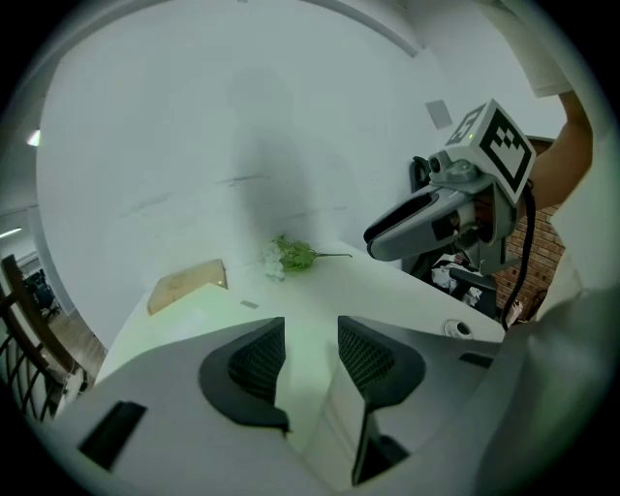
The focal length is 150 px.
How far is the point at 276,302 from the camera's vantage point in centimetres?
31.7

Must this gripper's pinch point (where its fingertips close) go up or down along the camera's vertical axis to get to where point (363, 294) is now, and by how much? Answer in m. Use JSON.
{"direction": "down", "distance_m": 0.055}

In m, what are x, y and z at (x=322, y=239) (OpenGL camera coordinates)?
(0.050, 0.030, -0.602)

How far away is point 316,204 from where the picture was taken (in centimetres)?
54.7

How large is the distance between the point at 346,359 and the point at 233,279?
1.414ft

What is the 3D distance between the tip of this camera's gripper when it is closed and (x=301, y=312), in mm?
194

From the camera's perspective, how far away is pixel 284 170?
0.46 m

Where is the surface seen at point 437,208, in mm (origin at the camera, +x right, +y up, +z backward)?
(102, 31, -93)

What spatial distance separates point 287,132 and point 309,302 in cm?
53.5

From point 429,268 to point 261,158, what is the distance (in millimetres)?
1119

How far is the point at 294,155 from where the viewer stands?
0.46 meters

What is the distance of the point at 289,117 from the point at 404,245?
0.56 meters

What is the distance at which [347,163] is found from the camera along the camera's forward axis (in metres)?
0.55

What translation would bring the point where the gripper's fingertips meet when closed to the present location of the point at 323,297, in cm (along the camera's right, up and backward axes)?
(2.1, -6.1, -20.7)

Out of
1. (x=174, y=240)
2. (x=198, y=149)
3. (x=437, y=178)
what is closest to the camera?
(x=437, y=178)

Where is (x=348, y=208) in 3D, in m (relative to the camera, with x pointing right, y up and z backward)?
(0.166, 0.167, -0.612)

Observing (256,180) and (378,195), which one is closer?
(256,180)

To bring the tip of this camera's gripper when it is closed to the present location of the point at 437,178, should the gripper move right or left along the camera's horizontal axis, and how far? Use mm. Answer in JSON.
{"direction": "right", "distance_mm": 139}

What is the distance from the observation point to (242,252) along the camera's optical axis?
1.600 ft

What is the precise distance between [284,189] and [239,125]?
262mm

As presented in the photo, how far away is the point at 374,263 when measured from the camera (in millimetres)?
431

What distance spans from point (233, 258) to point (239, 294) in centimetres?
17.7

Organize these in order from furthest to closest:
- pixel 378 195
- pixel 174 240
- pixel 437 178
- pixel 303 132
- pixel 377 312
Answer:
pixel 378 195 > pixel 303 132 > pixel 174 240 > pixel 377 312 > pixel 437 178

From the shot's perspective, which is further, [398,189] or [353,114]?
[398,189]

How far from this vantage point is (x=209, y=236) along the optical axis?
428 millimetres

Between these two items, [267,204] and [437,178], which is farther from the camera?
[267,204]

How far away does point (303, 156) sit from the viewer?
18.56 inches
